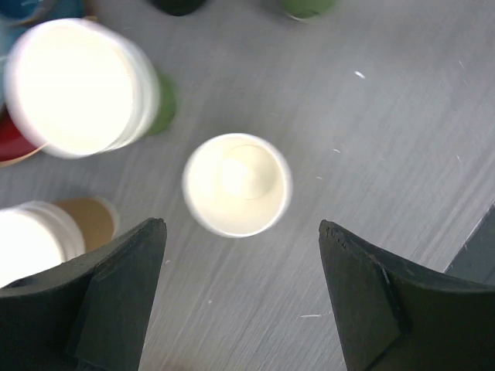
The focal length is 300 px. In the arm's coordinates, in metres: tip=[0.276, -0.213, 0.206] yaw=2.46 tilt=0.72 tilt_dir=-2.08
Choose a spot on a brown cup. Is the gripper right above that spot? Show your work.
Brown cup: pixel (95, 216)
Where the gripper would land: (269, 174)
Error right in the image ~ -0.187 m
Error up in the image ~ -0.045 m
Image right, in the arm's axes = (cos(yaw), sin(yaw)) = (cos(2.46), sin(2.46)) = (-0.777, 0.630)
Image up, in the arm's axes = (-sin(yaw), cos(yaw)) = (-0.630, -0.777)
Move = error right * image right + error up * image up = -0.187 * (-0.777, 0.630) + (-0.045) * (-0.630, -0.777) = (0.174, -0.083) m
Goal = tip + move = (0.276, -0.213) + (0.174, -0.083) = (0.450, -0.296) m
Length of the move = sqrt(0.174**2 + (-0.083)**2) = 0.193 m
Lined up (within 0.02 m)? 0.193 >= 0.02, so no
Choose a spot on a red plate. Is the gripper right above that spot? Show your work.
Red plate: pixel (16, 148)
Where the gripper would land: (269, 174)
Error right in the image ~ -0.308 m
Error up in the image ~ 0.028 m
Image right, in the arm's axes = (cos(yaw), sin(yaw)) = (cos(2.46), sin(2.46)) = (-0.777, 0.630)
Image up, in the arm's axes = (-sin(yaw), cos(yaw)) = (-0.630, -0.777)
Move = error right * image right + error up * image up = -0.308 * (-0.777, 0.630) + 0.028 * (-0.630, -0.777) = (0.222, -0.216) m
Goal = tip + move = (0.276, -0.213) + (0.222, -0.216) = (0.498, -0.429) m
Length of the move = sqrt(0.222**2 + (-0.216)**2) = 0.310 m
Lined up (within 0.02 m)? 0.310 >= 0.02, so no
